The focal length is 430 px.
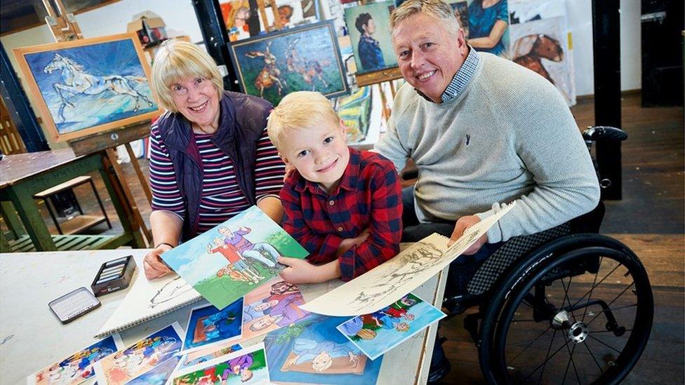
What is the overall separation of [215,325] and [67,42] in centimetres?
204

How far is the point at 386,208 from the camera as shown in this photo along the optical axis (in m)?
1.01

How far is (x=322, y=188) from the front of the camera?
1.06m

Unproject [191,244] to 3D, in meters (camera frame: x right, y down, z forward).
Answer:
(-0.36, 0.13, 1.03)

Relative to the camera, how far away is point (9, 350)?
0.99 m

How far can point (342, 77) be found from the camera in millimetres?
2342

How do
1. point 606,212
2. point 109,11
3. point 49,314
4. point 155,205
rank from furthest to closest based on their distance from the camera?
1. point 109,11
2. point 606,212
3. point 155,205
4. point 49,314

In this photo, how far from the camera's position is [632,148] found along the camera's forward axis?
3.16 m

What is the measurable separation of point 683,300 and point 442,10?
5.04ft

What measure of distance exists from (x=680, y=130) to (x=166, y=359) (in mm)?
3930

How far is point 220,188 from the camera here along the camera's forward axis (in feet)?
5.06

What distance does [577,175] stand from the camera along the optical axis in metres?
1.12

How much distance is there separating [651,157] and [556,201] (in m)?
2.45

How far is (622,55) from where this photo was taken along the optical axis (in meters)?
4.05

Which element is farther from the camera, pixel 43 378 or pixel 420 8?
pixel 420 8

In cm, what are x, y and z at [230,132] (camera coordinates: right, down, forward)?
(-39, -21, 147)

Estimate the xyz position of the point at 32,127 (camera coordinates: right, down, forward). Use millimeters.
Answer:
(-3031, -639, 4176)

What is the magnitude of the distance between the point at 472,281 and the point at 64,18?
252cm

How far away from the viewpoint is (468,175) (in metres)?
1.28

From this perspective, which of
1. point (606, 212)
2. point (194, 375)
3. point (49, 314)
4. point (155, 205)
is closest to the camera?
point (194, 375)

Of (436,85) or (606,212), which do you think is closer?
(436,85)

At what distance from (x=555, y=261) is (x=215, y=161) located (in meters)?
1.11

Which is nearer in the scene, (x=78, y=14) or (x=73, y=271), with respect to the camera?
(x=73, y=271)
